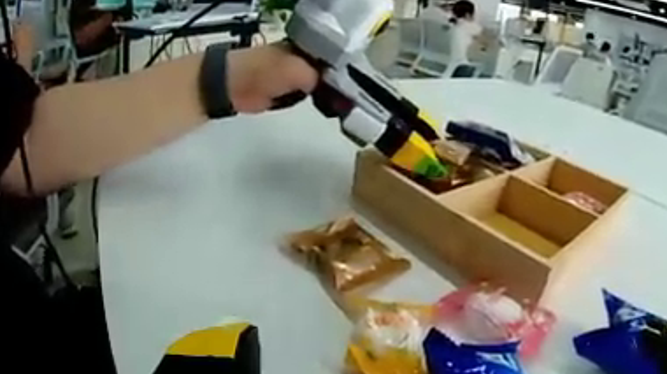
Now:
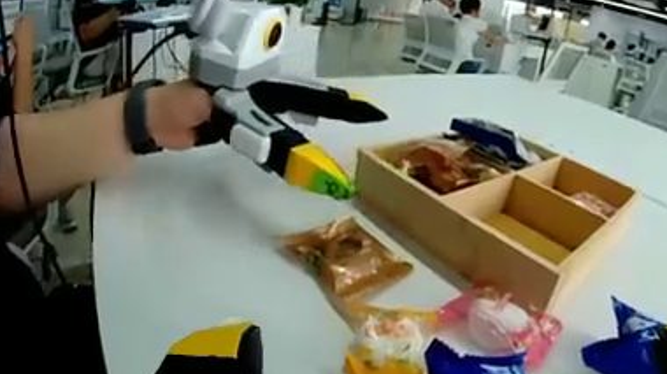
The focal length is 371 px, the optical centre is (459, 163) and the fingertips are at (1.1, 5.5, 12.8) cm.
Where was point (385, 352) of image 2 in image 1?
[385, 342]
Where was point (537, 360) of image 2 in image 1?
[531, 350]
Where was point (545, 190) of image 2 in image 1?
[538, 189]
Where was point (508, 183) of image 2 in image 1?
[502, 183]
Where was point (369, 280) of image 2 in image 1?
[368, 275]
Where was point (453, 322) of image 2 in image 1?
[450, 314]
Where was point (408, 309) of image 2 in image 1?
[406, 303]
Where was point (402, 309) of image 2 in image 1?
[400, 302]
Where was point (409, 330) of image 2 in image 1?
[408, 322]
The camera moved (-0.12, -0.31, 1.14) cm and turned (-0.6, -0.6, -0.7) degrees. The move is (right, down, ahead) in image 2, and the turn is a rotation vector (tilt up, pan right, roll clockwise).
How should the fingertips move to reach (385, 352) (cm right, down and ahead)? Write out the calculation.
Same point in image 1: (385, 342)
Lens distortion: too large to triangulate
Estimated depth ≈ 16.4 cm
Right of the camera ≈ -3.7 cm
Down from the camera ≈ 9.3 cm
From the fingertips = (right, down, depth) − fingertips = (-3.7, 9.3, 16.4) − (1.1, 5.5, 12.8) = (-4.8, 3.8, 3.6) cm
Between the fingers? no
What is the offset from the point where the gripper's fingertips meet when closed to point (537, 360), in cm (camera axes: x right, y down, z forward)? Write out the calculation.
Same point in image 1: (531, 350)
Lens distortion: too large to triangulate
Estimated depth ≈ 19.0 cm
Right of the camera ≈ 4.5 cm
Down from the camera ≈ 11.4 cm
From the fingertips = (right, down, depth) − fingertips = (4.5, 11.4, 19.0) − (1.1, 5.5, 12.8) = (3.4, 5.9, 6.2) cm
Between the fingers? no
